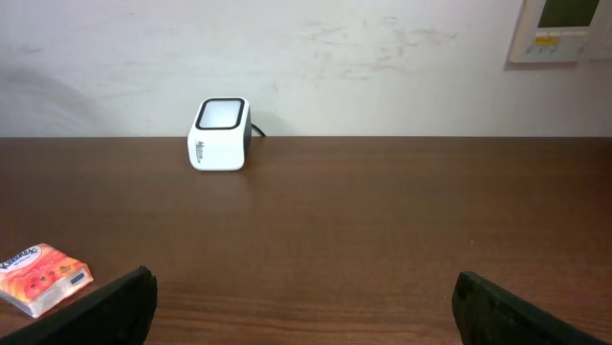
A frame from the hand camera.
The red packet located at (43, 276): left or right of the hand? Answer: left
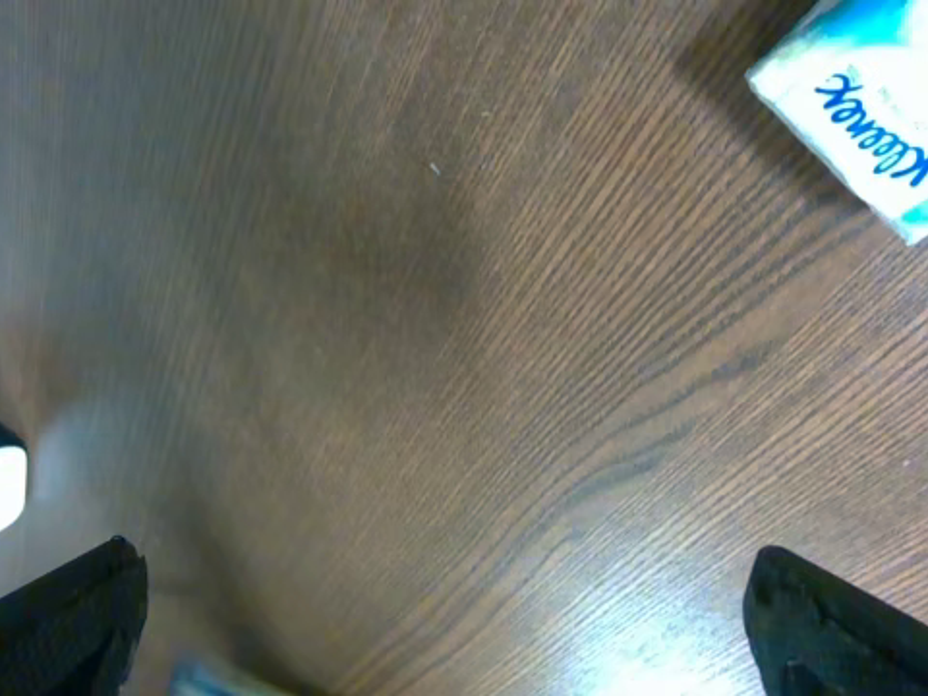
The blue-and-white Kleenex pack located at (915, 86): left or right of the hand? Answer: right
